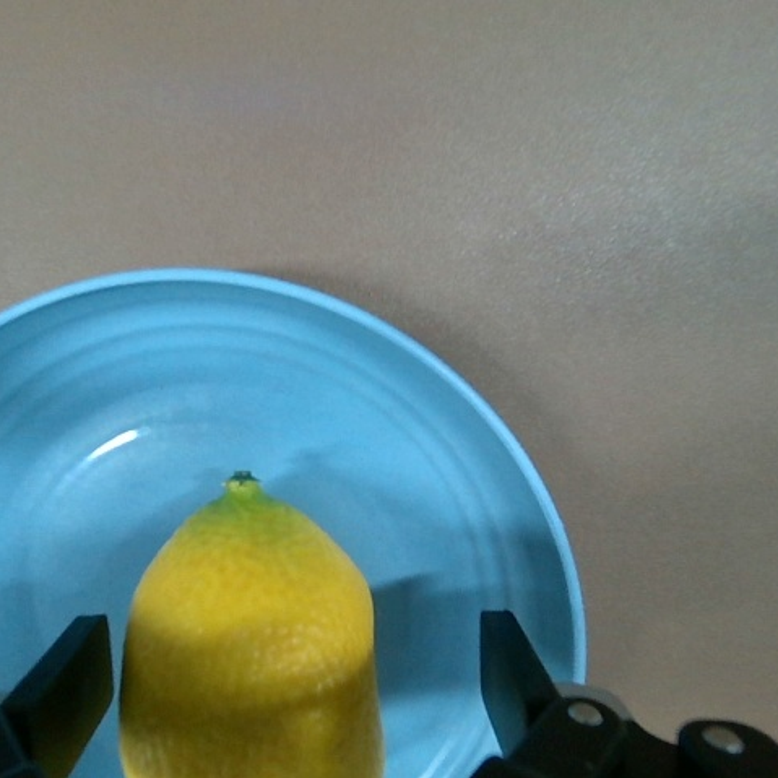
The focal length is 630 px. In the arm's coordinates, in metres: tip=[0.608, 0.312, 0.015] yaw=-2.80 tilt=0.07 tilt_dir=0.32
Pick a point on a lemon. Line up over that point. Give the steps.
Lemon: at (252, 634)
Going straight down, the gripper lands at: (297, 621)
Error right in the picture ≈ -0.003 m
Error up in the picture ≈ 0.019 m (measured parallel to the ground, though from here the point appears below the landing spot)
Picture right, in the arm's axes = (cos(yaw), sin(yaw)) = (cos(-2.80), sin(-2.80)) = (-0.942, -0.335)
Picture up, in the arm's axes = (-sin(yaw), cos(yaw)) = (0.335, -0.942)
Move = error right · picture right + error up · picture up = -0.003 · (-0.942, -0.335) + 0.019 · (0.335, -0.942) = (0.009, -0.017) m
New position = tip + move = (0.608, 0.312) + (0.009, -0.017) = (0.617, 0.295) m
Length of the move = √(0.009² + (-0.017)²) = 0.019 m
Already lined up (within 0.02 m)? 0.019 < 0.02, so yes
